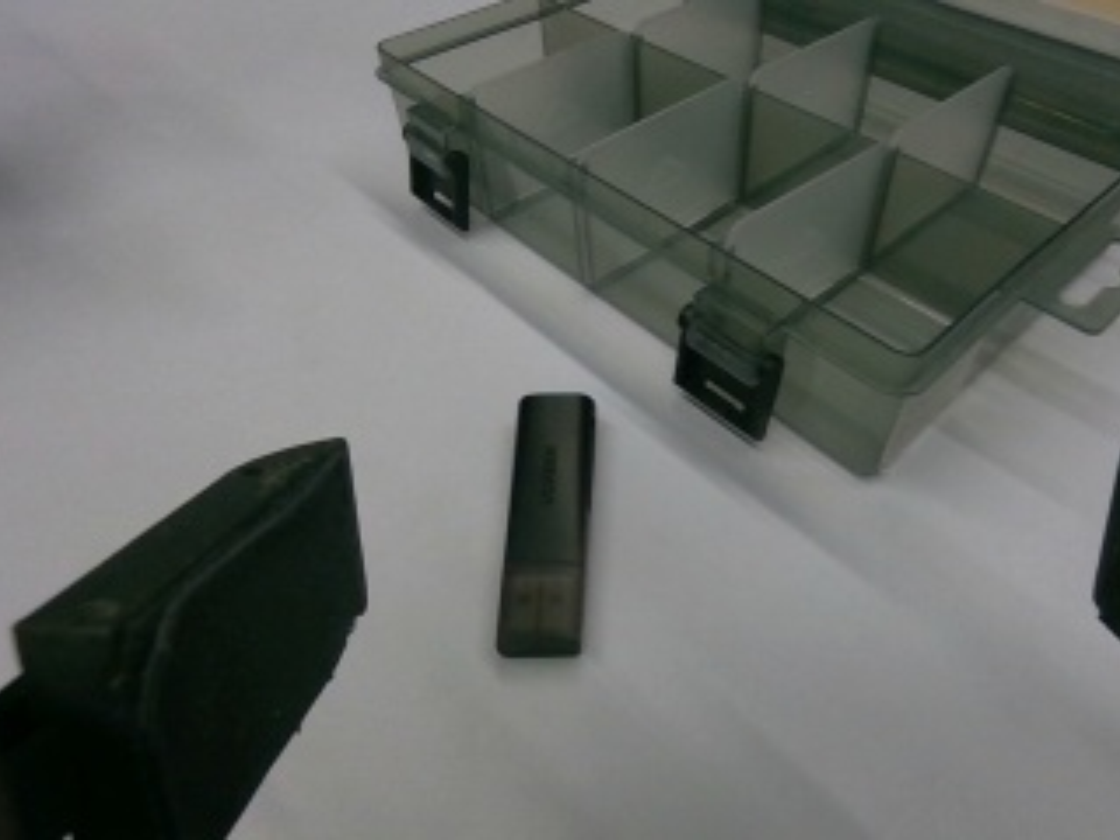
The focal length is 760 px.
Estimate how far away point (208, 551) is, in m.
0.06
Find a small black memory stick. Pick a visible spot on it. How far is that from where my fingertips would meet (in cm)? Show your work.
Where the fingertips would meet: pixel (723, 463), depth ≈ 11.2 cm
Small black memory stick: pixel (544, 579), depth ≈ 14.7 cm
Forward = object depth - fingertip depth = 14.7 - 11.2 = 3.5 cm
Right of the fingertips ≈ -3.2 cm
Down from the fingertips ≈ 2.4 cm
Straight-line distance = √(forward² + right² + down²) = √(3.5² + (-3.2)² + 2.4²) = 5.3 cm
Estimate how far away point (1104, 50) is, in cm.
31.7
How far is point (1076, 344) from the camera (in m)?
0.20
